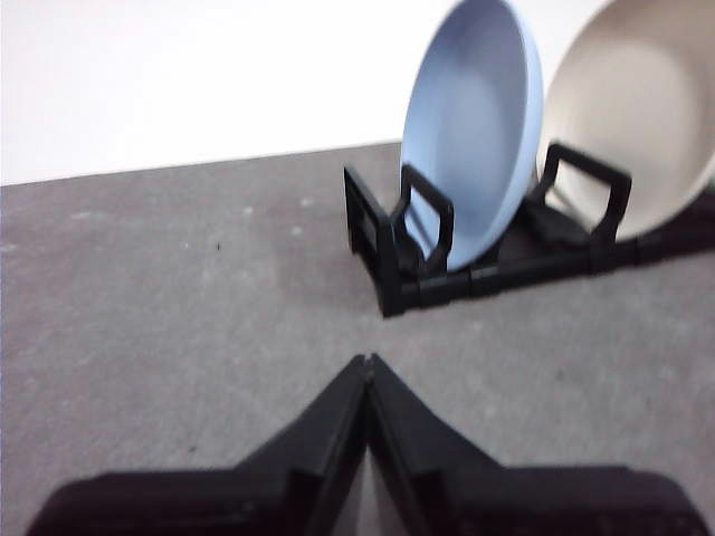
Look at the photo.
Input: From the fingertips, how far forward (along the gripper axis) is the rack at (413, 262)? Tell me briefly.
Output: The gripper's remaining advance to be level with the rack at (413, 262) is 27.1 cm.
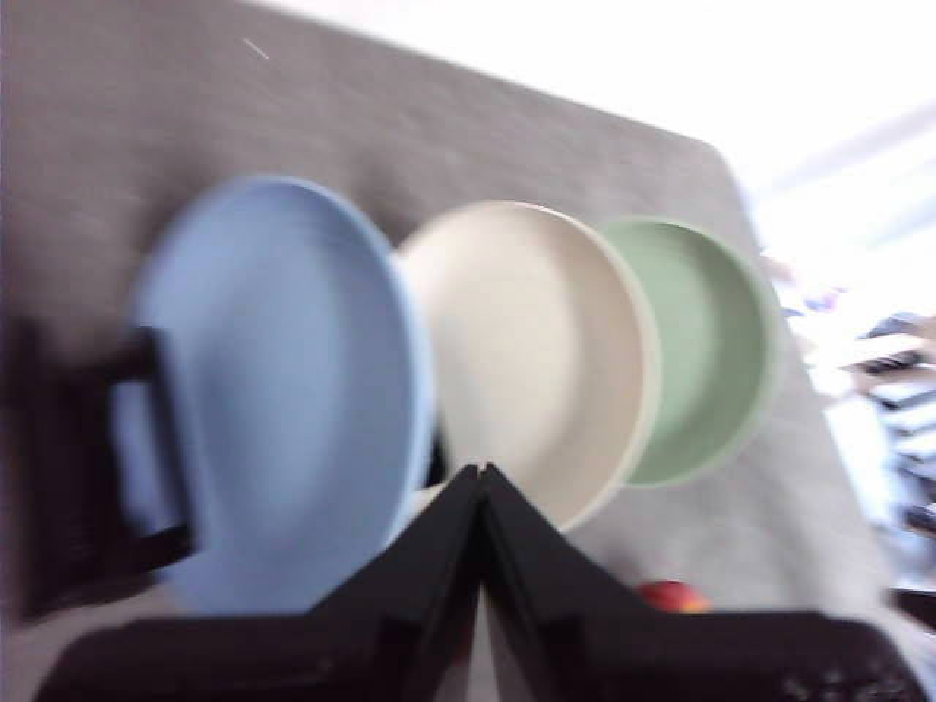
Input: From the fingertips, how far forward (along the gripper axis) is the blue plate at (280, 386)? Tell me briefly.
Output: The gripper's remaining advance to be level with the blue plate at (280, 386) is 18.5 cm.
